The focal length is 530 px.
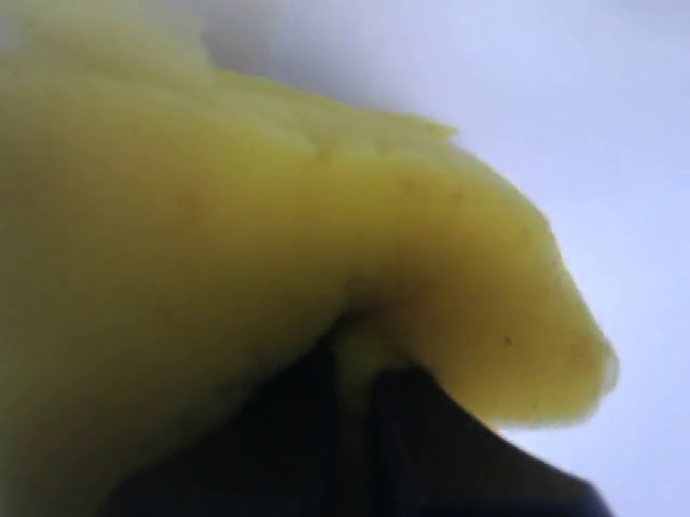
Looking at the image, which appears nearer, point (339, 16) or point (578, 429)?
point (339, 16)

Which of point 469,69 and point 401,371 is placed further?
point 469,69

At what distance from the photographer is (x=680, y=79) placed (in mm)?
138

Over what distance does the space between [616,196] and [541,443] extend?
0.075 metres

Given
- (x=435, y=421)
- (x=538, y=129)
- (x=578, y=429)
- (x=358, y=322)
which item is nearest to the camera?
(x=435, y=421)

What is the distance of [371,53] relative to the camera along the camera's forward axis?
0.117 metres

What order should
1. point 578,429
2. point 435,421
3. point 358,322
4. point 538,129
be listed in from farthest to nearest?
point 578,429 > point 538,129 > point 358,322 > point 435,421

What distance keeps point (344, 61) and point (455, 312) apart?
0.059 m

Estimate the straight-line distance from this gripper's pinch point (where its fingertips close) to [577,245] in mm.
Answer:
74

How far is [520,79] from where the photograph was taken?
127 millimetres

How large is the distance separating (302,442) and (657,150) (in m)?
0.126

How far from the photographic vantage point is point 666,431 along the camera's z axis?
171 millimetres

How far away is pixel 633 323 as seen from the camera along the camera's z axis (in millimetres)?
157

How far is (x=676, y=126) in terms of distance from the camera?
142 mm

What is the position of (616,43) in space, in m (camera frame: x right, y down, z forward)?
(0.066, -0.047, 0.130)

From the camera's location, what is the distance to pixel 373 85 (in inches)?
4.69

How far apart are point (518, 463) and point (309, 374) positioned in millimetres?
38

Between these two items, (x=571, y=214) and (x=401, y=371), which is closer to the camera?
(x=401, y=371)

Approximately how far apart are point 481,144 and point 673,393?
10.7 cm

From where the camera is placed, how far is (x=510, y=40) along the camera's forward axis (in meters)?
0.123

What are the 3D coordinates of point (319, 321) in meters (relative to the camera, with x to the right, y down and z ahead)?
(-0.005, 0.016, 0.101)

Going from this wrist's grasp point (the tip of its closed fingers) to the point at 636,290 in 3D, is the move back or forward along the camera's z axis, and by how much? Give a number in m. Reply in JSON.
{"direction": "forward", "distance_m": 0.034}

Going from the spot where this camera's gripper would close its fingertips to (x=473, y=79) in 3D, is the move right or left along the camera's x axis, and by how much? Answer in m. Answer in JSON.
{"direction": "right", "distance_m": 0.029}

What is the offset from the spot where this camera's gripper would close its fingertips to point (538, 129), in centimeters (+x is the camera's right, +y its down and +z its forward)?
(4.7, -6.1, 1.2)

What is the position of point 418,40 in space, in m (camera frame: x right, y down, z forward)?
(0.017, -0.044, 0.118)

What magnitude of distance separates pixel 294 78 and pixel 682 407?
0.519 feet

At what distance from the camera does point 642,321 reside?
0.517 ft
